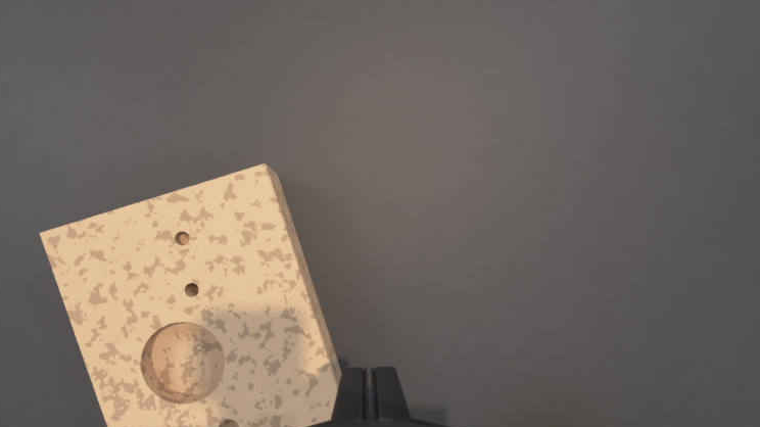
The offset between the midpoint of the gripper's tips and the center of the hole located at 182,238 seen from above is 3 in.
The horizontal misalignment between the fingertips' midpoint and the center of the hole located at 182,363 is 3 in.
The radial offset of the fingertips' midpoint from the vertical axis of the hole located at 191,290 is 3 in.
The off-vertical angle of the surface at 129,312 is 90°.
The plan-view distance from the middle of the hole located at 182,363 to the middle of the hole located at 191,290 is 1 in.
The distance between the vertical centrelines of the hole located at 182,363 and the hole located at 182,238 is 2 in.
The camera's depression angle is 83°.
